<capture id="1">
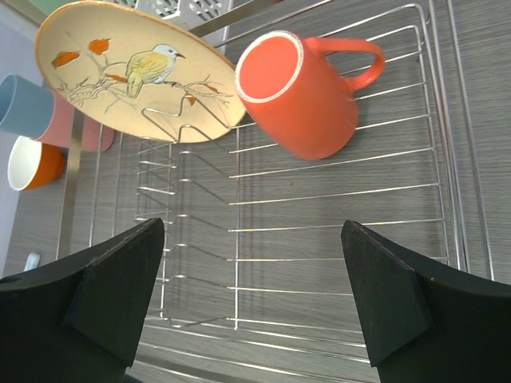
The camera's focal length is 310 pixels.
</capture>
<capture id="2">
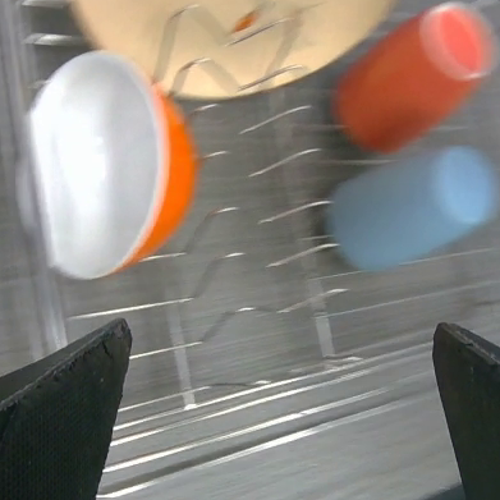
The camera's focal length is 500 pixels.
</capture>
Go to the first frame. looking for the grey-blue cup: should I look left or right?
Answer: left
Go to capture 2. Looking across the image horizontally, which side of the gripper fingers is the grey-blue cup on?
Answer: right
